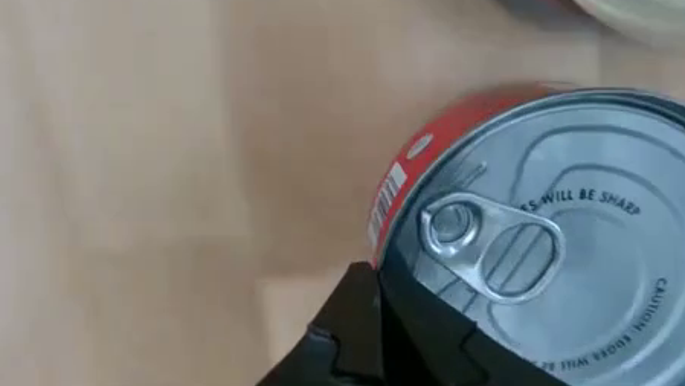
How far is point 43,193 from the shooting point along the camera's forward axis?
129 millimetres

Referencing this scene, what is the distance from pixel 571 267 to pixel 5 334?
15.5 centimetres

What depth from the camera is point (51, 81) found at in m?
0.122

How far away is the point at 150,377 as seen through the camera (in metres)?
0.144

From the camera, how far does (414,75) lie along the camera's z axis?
0.408ft

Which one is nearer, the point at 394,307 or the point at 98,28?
the point at 394,307

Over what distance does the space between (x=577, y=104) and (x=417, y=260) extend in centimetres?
4.7

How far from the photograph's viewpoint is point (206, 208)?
0.131 meters

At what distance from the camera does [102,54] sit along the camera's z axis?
120 mm

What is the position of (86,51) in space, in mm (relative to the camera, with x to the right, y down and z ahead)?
(-64, -35, 120)

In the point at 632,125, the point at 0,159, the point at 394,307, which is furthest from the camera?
the point at 0,159

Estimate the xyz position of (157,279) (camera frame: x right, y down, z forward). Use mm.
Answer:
(-52, 25, 136)

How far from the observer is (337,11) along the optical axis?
12.0 centimetres

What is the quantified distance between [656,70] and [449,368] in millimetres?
105

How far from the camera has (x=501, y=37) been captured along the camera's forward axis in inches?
4.83

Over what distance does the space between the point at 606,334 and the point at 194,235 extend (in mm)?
106

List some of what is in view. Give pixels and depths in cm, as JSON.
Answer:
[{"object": "red-sided tin", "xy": [588, 255], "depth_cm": 11.3}]

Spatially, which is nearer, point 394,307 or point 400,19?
point 394,307
